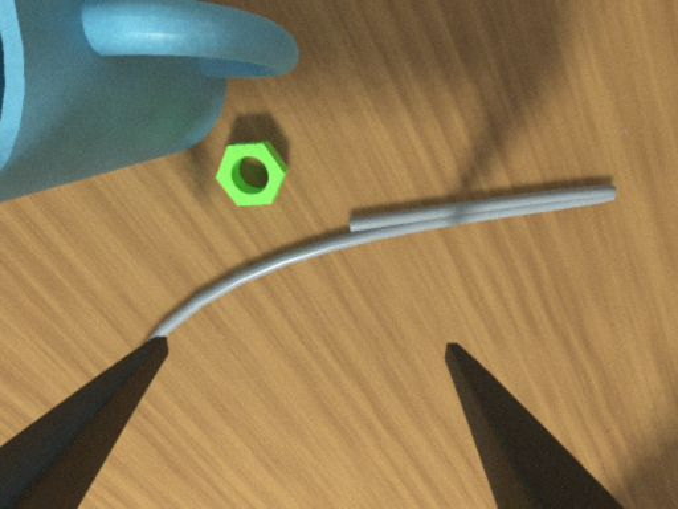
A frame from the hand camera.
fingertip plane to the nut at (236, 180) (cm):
5
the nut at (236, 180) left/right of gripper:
left
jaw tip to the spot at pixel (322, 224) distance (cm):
6
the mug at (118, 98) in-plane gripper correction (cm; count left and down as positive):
+4, -9
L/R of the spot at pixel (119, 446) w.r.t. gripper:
left
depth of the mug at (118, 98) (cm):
9
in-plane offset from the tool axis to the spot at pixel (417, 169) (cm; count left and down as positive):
-5, -6
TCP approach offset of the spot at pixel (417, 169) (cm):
5
